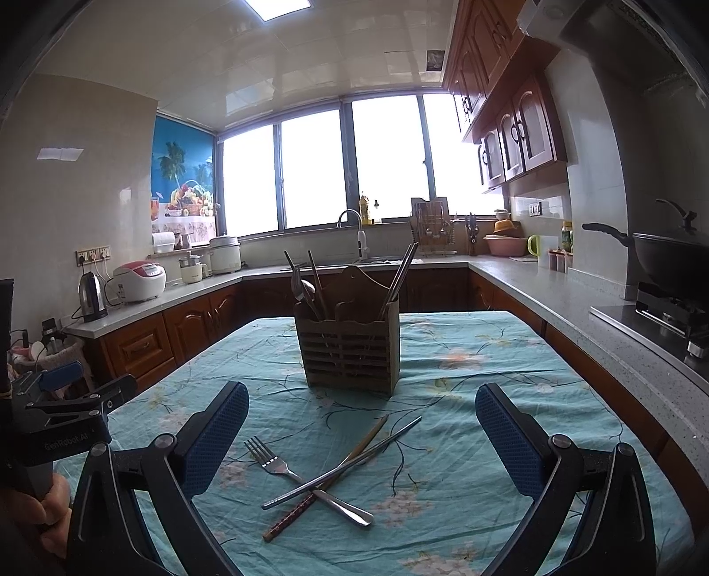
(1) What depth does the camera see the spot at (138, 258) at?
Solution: 127 cm
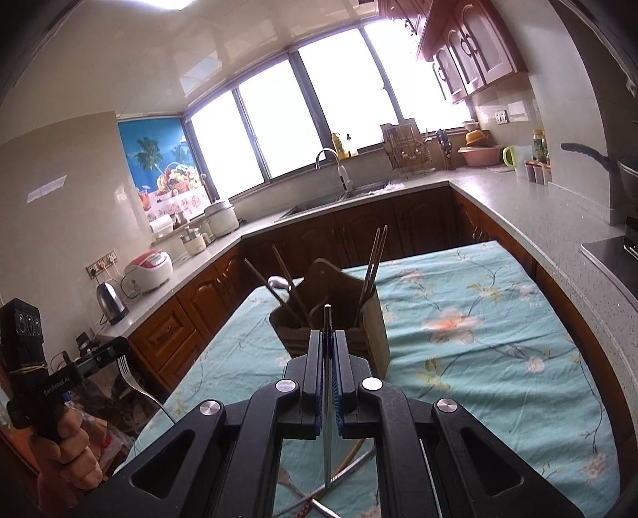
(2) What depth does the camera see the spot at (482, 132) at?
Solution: 115 cm
